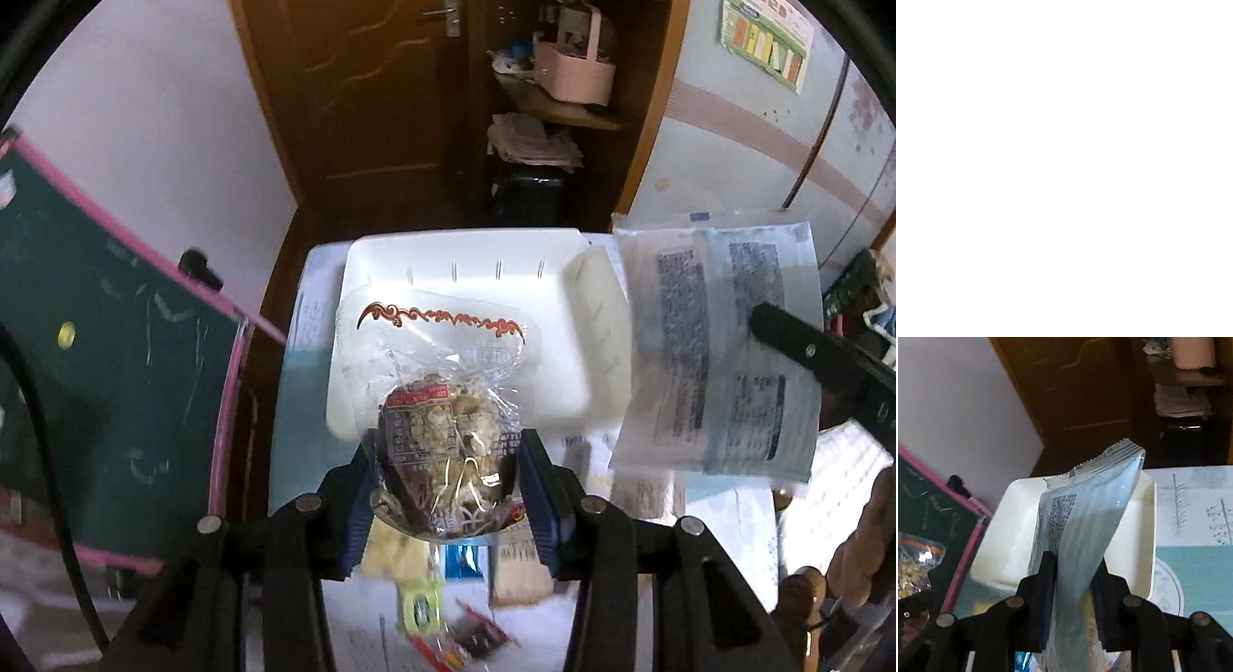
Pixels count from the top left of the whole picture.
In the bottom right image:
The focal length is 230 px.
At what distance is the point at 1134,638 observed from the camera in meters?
0.063

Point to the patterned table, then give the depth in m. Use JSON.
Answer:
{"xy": [1214, 562], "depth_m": 0.321}

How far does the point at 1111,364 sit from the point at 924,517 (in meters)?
1.273

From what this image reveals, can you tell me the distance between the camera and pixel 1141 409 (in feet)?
4.533

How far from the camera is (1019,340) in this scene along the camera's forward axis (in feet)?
3.847

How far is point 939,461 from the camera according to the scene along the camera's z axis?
0.963m

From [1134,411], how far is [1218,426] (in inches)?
27.13

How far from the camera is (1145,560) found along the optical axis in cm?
34.3

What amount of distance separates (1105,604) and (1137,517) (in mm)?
375

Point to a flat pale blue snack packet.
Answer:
(1083, 524)

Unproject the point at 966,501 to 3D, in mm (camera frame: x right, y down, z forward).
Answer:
(-358, -7, 780)

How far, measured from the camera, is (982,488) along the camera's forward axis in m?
1.242

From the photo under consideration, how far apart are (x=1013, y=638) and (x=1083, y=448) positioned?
69.71 inches

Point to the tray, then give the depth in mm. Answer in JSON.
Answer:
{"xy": [1015, 524], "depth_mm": 505}

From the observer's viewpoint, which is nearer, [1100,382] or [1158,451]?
[1100,382]

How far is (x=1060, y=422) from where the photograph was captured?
5.404 feet

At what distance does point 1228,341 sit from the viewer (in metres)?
0.447

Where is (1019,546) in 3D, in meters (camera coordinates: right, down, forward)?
(-0.100, 0.092, 0.492)

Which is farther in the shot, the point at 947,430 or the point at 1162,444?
the point at 1162,444

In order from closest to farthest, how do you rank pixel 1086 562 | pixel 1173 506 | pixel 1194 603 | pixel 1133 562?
pixel 1086 562 → pixel 1194 603 → pixel 1133 562 → pixel 1173 506
